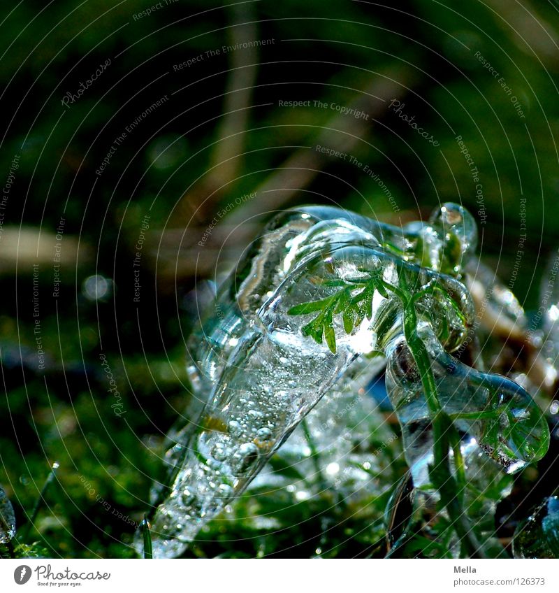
[INFO] line length the green plant stem @ (440, 431) to the clear ice crust @ (334, 363) (centimeters): 2.2
[INFO] camera depth of the clear ice crust @ (334, 363) (centimeters): 19.3
[INFO] camera depth of the green plant stem @ (440, 431) (centimeters): 18.4
